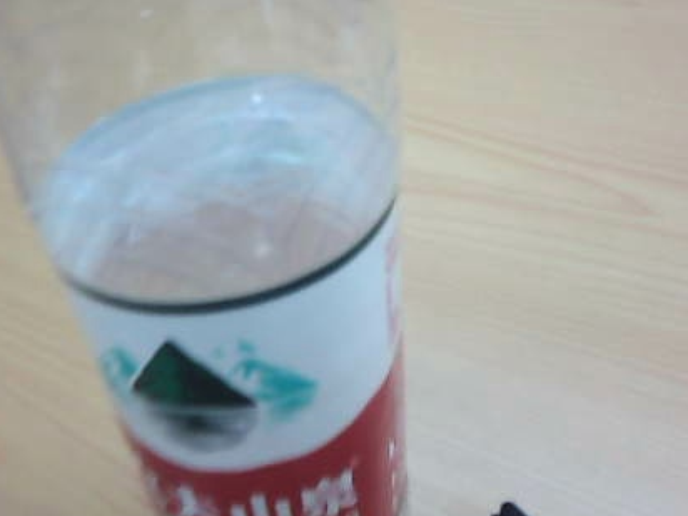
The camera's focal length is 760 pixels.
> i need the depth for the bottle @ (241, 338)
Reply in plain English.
From the lens, the bottle @ (241, 338) is about 10.9cm away.
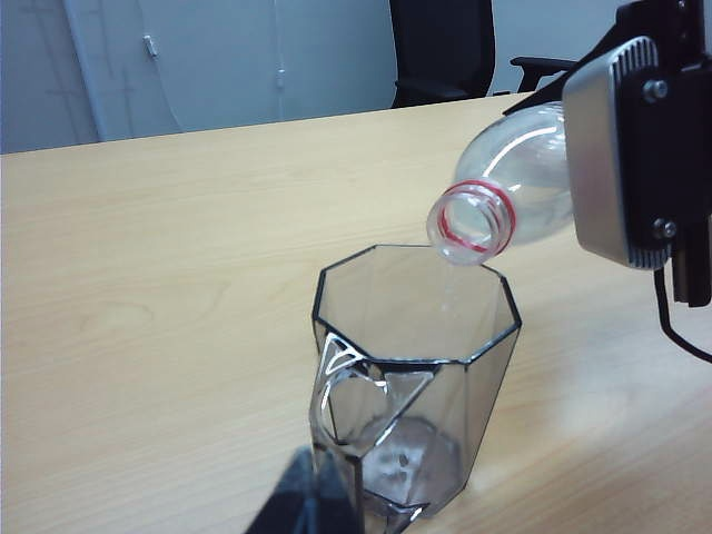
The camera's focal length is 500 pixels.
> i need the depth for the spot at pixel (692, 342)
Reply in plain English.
From the lens, the spot at pixel (692, 342) is about 33.1cm away.
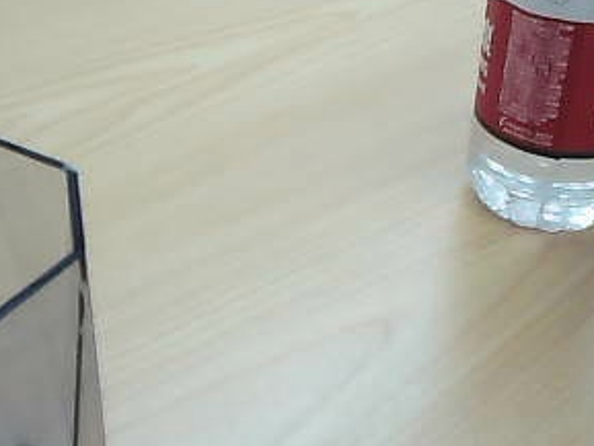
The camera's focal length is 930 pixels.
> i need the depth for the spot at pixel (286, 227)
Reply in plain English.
From the lens, the spot at pixel (286, 227) is about 36.8cm away.
